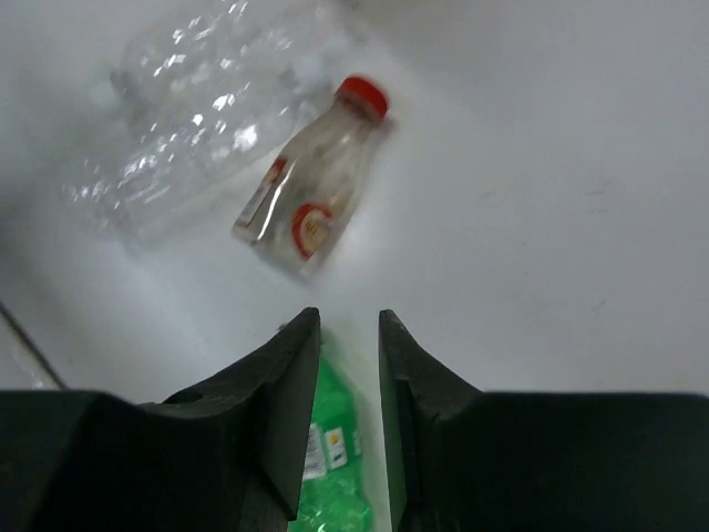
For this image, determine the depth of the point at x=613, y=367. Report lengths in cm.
30.8
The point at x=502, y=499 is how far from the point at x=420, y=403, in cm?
4.1
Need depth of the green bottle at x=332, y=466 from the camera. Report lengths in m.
0.263
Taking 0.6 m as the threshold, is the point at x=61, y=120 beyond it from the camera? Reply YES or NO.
NO
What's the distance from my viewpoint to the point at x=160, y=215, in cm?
35.3
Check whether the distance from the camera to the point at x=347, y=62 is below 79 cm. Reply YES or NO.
YES
